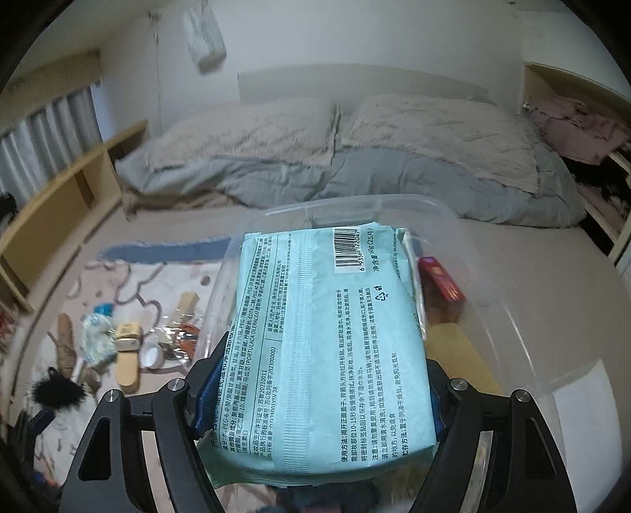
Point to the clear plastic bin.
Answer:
[492,299]

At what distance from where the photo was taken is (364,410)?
0.072 meters

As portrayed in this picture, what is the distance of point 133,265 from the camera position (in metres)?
0.507

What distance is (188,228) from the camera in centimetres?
64.6

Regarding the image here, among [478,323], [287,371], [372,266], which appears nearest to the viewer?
[287,371]

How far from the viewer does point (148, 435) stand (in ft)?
0.811

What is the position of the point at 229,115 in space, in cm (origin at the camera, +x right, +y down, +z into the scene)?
(-31.1, -55.1, 69.1)

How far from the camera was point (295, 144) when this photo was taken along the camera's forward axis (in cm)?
62.6

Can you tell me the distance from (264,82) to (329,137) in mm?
528

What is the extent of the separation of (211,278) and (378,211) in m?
0.356

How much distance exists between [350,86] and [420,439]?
3.679 ft

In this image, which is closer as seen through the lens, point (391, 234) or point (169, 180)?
point (391, 234)

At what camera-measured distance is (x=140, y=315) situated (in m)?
0.428

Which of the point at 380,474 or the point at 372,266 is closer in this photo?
the point at 380,474

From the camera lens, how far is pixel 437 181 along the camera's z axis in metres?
0.600

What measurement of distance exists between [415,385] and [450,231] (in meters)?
0.583

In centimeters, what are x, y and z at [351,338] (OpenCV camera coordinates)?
(1.3, 2.6, 9.2)

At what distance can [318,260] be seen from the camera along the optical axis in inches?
4.52
